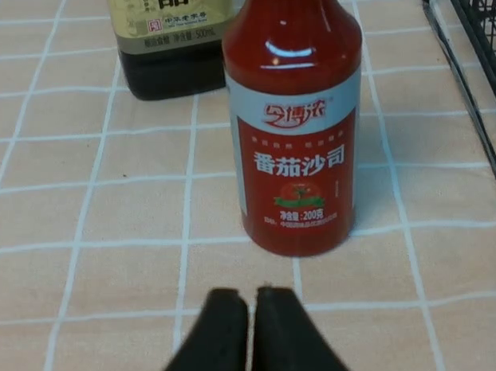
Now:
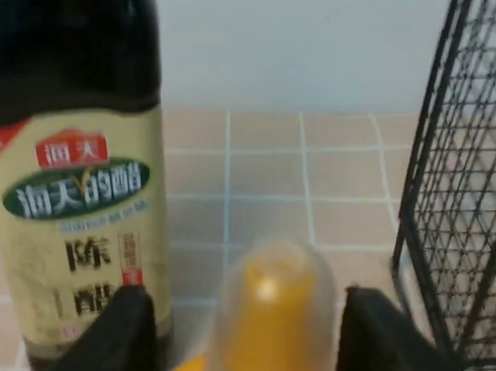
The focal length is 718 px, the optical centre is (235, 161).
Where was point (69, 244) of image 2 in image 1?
out of view
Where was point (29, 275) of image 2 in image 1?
out of view
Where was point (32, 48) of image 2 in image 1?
out of view
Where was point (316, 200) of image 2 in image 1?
out of view
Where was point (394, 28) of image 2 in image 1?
out of view
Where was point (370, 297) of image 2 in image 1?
on the gripper
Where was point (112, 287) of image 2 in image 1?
out of view
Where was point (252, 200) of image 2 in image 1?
out of view
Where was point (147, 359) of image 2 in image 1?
on the gripper
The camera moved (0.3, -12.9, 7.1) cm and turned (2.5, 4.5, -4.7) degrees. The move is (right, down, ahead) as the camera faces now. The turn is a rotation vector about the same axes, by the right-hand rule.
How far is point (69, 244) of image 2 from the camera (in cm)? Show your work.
In image 1: out of view, so can't triangulate
Depth ≈ 27.0 cm
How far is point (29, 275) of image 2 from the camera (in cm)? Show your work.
In image 1: out of view, so can't triangulate
Depth ≈ 27.6 cm
